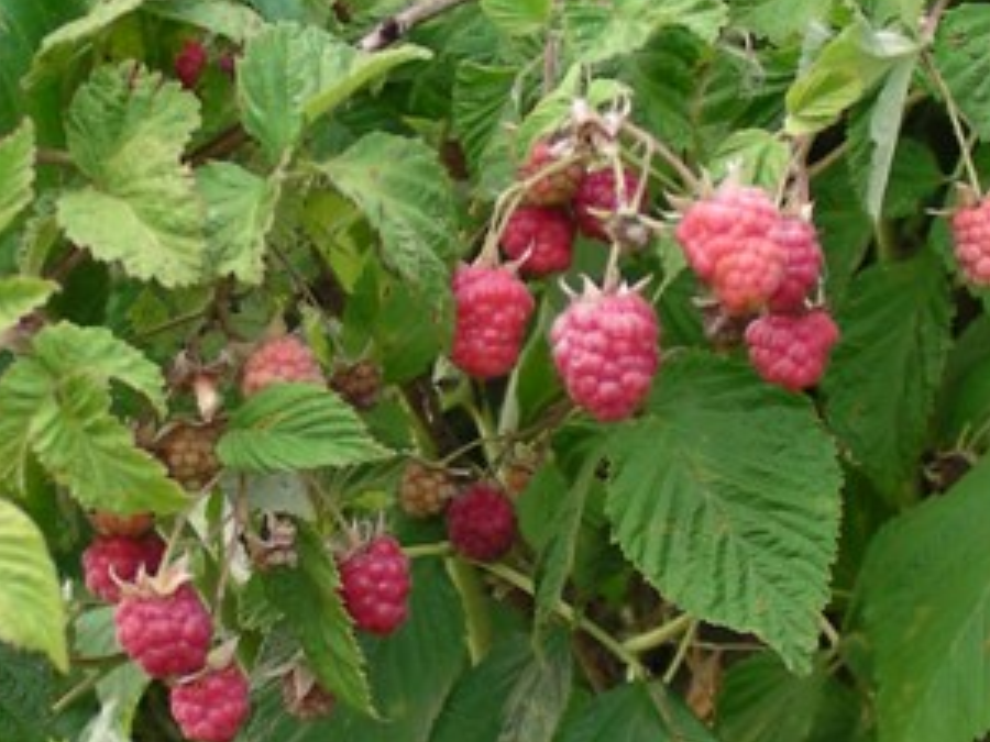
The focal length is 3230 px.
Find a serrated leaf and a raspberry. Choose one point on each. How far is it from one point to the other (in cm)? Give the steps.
Serrated leaf: pixel (730, 502), depth ≈ 54.3 cm
Raspberry: pixel (605, 351), depth ≈ 50.1 cm
Offset across the image ≈ 3.3 cm
Depth offset = 54.3 − 50.1 = 4.2 cm
Distance = √(offset across the image² + depth offset²) = √(3.3² + 4.2²) = 5.3 cm
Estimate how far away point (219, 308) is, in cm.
51.9
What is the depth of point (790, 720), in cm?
62.4
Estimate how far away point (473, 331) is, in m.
0.514
